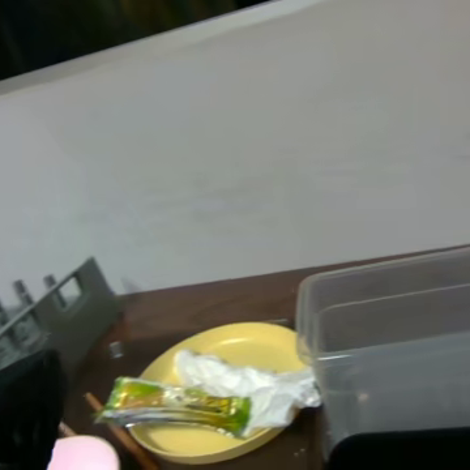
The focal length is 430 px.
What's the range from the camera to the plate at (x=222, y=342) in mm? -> 492mm
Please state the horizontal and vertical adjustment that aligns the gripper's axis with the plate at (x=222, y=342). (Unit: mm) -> left 56mm; down 249mm
